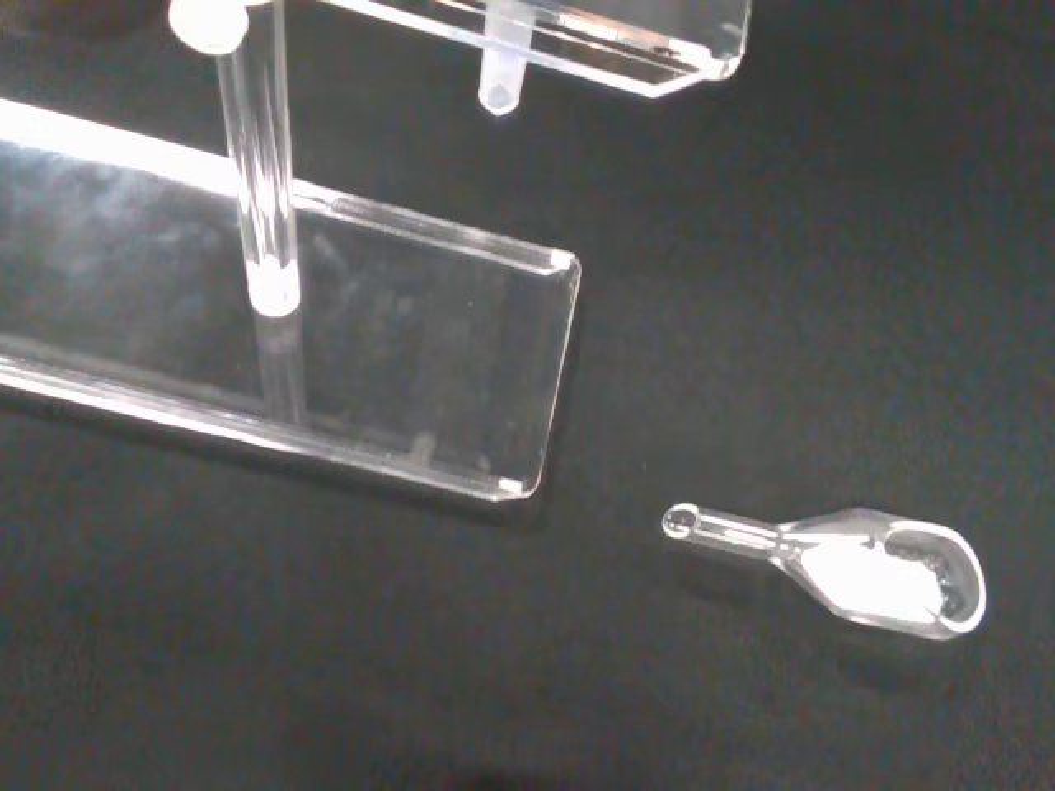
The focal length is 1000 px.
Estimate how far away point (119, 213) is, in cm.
34.7
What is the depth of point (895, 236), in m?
0.408
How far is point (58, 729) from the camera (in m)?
0.276
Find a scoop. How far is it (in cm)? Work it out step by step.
Location: (892, 572)
Edges: (663, 519), (984, 594)
Size in pixels = √((984 - 663)² + (594 - 519)²) = 330 px
True size ≈ 10.6 cm
Distance = focal length × true size / size in pixels = 1000 × 10.6 / 330 = 32.1 cm
